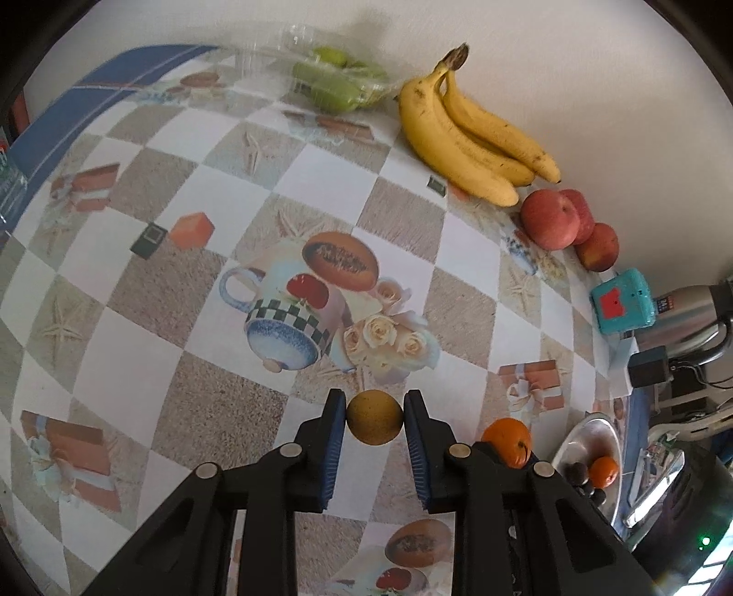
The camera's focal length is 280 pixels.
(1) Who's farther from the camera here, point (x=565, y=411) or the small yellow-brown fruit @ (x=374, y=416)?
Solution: point (x=565, y=411)
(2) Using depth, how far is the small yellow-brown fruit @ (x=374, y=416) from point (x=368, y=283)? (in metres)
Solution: approximately 0.097 metres
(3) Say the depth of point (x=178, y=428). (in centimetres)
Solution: approximately 11.8 centimetres
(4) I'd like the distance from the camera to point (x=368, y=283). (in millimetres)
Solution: approximately 185 millimetres
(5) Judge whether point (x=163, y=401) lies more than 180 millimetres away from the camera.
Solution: no
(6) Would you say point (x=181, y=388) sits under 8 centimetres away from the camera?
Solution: no
